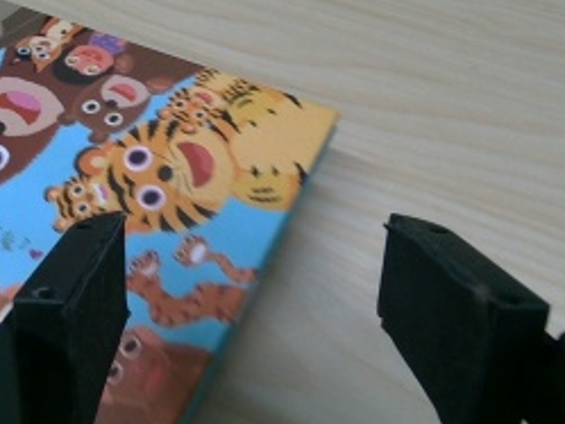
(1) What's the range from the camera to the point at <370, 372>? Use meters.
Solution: 0.149 m
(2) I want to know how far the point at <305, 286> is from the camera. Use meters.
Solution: 0.162 m
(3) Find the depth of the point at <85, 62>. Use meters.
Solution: 0.166 m
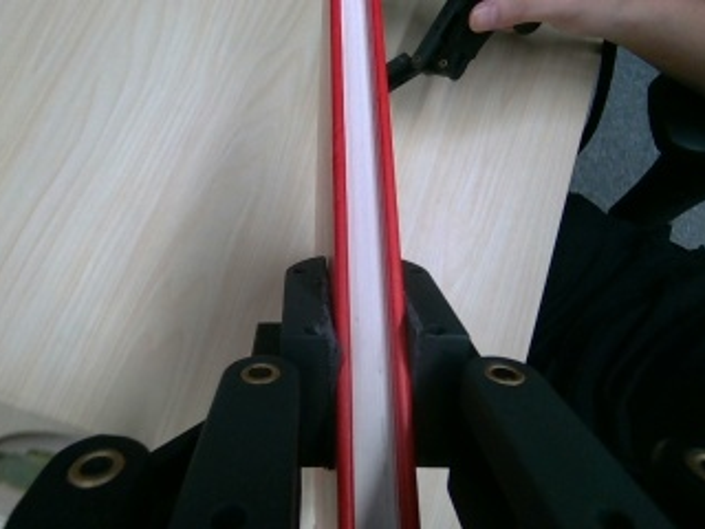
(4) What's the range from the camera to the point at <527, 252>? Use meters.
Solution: 0.370 m
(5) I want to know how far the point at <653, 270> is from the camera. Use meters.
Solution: 0.455 m
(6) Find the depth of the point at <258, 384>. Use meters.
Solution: 0.068 m
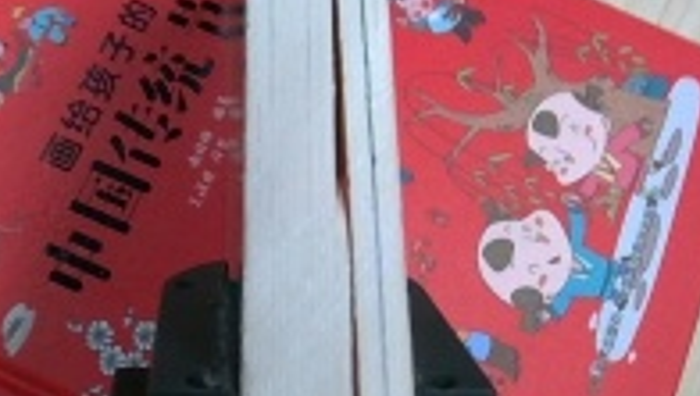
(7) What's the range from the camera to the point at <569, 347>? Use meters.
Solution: 0.211 m
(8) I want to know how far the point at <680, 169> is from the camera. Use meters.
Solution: 0.236 m
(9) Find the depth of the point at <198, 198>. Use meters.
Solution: 0.201 m
